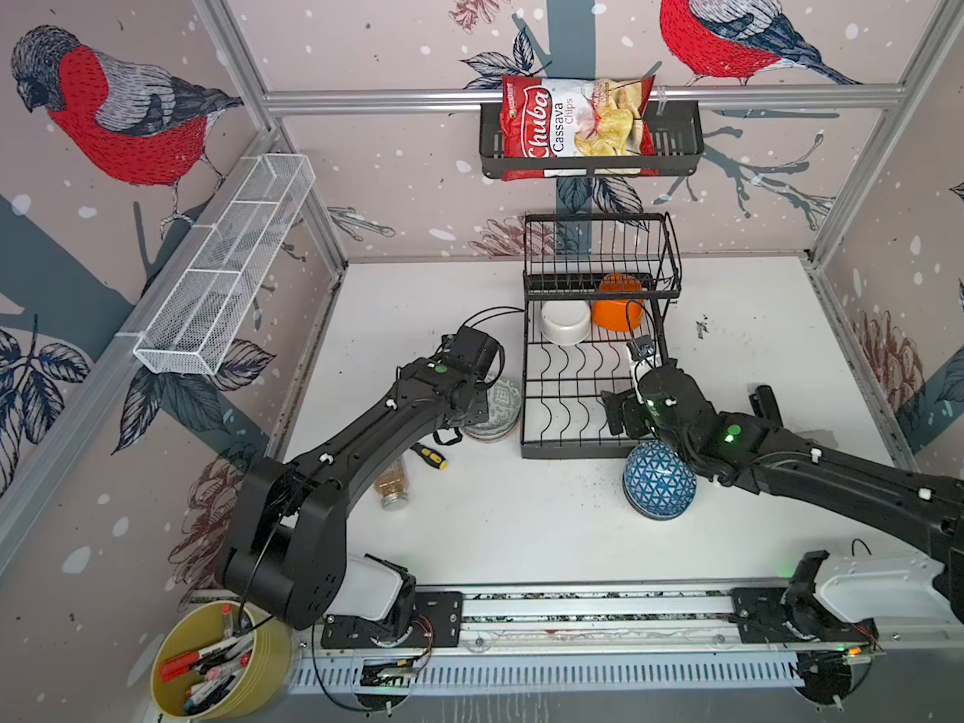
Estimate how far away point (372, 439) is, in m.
0.508
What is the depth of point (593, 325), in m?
1.075
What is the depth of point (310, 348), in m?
1.134
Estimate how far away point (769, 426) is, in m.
0.585
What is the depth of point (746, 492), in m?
0.585
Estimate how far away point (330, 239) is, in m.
1.208
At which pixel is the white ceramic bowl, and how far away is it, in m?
(560, 321), 1.022 m
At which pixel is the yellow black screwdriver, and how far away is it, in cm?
(429, 455), 89.4 cm
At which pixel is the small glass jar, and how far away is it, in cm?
(392, 485), 83.7 cm
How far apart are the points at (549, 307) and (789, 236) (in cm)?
63.3
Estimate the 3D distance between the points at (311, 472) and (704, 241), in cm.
105.2
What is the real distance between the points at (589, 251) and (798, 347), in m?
0.516
